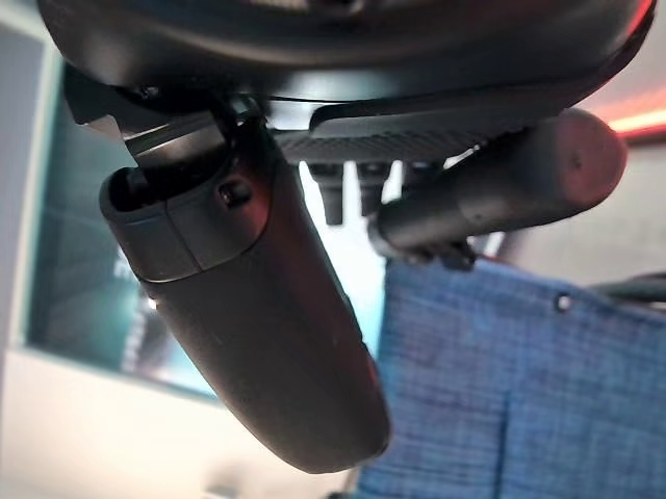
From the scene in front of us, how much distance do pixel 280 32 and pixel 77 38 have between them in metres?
0.034

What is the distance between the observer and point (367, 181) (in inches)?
5.26

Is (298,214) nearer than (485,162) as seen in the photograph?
Yes

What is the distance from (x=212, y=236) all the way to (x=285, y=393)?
0.040 meters

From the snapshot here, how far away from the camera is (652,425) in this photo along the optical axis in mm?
266

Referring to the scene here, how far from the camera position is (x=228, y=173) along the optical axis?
0.061 metres

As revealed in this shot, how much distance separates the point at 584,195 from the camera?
0.149 meters

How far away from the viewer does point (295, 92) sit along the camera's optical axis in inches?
2.49

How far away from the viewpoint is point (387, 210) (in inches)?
8.31

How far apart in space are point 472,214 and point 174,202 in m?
0.157

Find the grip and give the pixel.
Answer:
(501, 193)

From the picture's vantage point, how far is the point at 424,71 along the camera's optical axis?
58 millimetres

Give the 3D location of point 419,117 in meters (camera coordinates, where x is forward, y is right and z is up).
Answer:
(0.069, 0.019, 0.030)

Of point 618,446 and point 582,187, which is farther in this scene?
point 618,446

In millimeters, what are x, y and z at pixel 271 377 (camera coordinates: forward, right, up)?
(72, -14, -28)

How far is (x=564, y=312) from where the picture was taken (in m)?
0.275

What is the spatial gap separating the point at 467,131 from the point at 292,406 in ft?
0.255

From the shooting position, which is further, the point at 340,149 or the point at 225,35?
the point at 340,149
